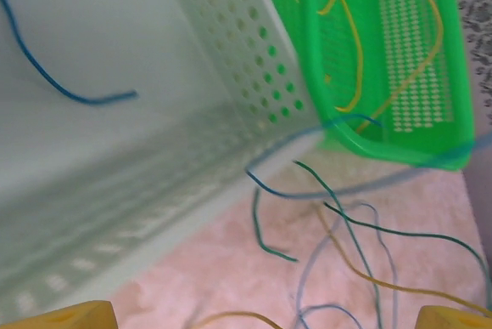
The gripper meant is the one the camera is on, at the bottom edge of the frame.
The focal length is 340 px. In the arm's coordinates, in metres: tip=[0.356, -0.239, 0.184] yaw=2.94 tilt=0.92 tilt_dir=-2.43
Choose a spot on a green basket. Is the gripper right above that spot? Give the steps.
Green basket: pixel (427, 122)
Going straight down, the gripper lands at: (109, 294)
Gap right in the picture ≈ 0.329 m
Gap up in the picture ≈ 0.195 m
Picture right, in the arm's axes = (cos(yaw), sin(yaw)) = (cos(2.94), sin(2.94)) = (-0.980, 0.200)
Picture up, in the arm's axes = (-sin(yaw), cos(yaw)) = (-0.200, -0.980)
Move = gap right · picture right + gap up · picture up = 0.329 · (-0.980, 0.200) + 0.195 · (-0.200, -0.980) = (-0.361, -0.125) m
Goal = tip + move = (0.356, -0.239) + (-0.361, -0.125) = (-0.005, -0.364) m
Distance to move = √((-0.361)² + (-0.125)²) = 0.382 m
Lined up (within 0.02 m)? 0.382 ≥ 0.02, so no
